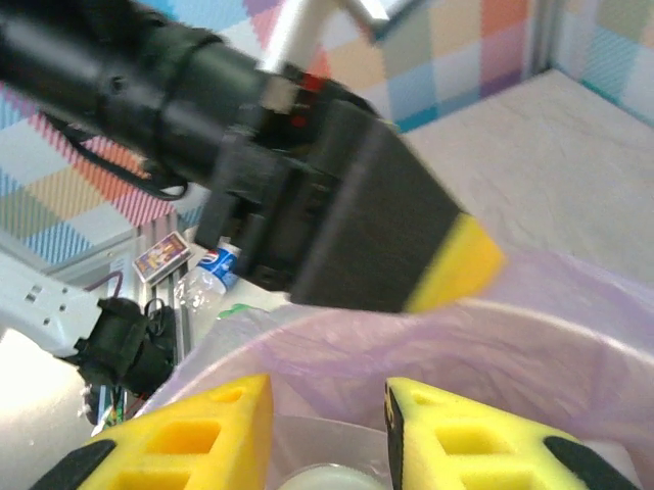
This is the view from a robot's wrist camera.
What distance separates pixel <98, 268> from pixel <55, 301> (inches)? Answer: 13.3 in.
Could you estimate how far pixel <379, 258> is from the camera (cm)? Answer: 11.4 cm.
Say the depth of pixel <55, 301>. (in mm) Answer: 401 mm.
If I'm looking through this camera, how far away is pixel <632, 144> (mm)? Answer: 547 mm.
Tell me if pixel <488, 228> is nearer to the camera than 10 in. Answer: No.
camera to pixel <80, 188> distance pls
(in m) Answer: 0.657 m.
